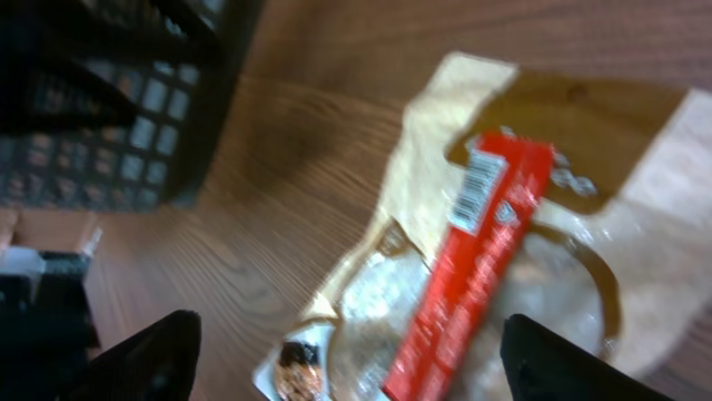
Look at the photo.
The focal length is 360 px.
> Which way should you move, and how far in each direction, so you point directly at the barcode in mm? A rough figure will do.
55 right, then 22 up
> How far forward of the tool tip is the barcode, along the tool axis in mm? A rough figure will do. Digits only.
69
